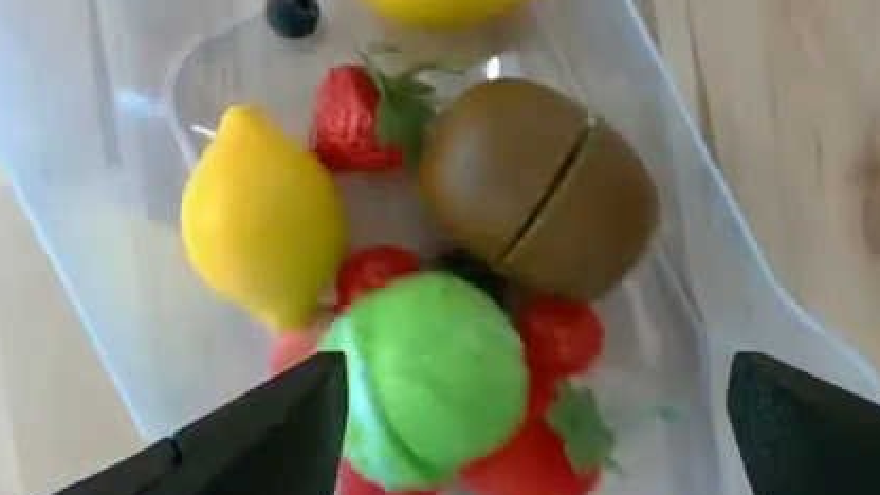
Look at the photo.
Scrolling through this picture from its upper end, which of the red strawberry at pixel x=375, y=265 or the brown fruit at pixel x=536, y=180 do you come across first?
The brown fruit

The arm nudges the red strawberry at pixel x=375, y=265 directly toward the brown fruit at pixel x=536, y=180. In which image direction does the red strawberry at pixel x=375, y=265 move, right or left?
Right

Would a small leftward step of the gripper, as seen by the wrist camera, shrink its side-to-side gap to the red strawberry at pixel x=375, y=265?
Yes

